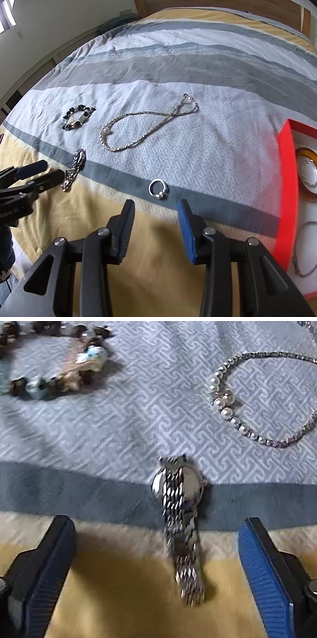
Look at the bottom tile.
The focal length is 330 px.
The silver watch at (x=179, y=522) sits 14 cm from the camera.
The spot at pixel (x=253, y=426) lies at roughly 17 cm from the camera.
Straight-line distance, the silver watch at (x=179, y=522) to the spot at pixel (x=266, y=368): 11 cm.
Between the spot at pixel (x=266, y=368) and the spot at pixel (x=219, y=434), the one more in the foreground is the spot at pixel (x=219, y=434).
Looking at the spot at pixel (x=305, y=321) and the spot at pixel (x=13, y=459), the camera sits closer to the spot at pixel (x=13, y=459).
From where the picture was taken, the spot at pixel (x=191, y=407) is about 16 cm away.
